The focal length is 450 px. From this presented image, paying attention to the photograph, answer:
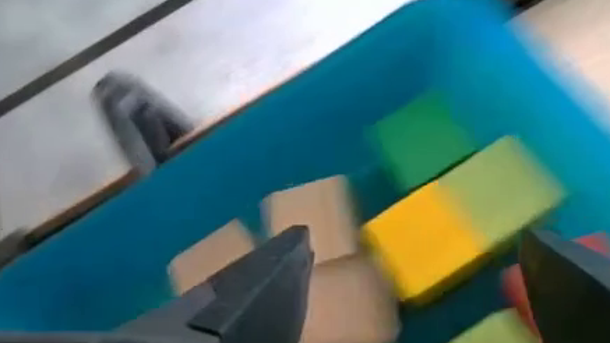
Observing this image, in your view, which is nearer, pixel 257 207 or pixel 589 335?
pixel 589 335

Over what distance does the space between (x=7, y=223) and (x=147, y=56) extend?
63.8 cm

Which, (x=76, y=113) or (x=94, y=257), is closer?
(x=94, y=257)

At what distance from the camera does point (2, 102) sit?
165.8 centimetres

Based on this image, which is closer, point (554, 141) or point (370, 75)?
point (554, 141)

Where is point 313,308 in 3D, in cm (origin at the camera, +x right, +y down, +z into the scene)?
(0.3, 4.5, 14.7)

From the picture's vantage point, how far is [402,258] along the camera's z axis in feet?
0.468

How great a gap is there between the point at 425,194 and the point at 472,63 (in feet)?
0.151

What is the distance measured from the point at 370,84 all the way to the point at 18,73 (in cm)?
186.3

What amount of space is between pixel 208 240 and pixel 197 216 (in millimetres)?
11

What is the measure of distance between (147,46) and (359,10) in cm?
70.3

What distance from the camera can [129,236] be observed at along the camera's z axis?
0.524 ft

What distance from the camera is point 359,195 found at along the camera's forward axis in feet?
0.560

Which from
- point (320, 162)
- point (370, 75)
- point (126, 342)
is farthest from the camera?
point (320, 162)

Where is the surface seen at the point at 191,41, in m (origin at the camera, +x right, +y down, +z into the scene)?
(-0.348, -0.410, 1.474)

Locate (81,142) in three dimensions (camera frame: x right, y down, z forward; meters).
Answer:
(-0.664, -0.086, 1.451)

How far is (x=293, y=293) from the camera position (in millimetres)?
91

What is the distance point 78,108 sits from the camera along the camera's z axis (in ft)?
4.979

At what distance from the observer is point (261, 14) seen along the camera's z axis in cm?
142.0

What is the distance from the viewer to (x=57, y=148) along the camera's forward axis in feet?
4.848

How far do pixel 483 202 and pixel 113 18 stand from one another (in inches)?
68.52

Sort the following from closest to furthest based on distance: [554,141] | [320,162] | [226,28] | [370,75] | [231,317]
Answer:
[231,317] < [554,141] < [370,75] < [320,162] < [226,28]

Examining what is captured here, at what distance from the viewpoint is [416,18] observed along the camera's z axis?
0.451 ft
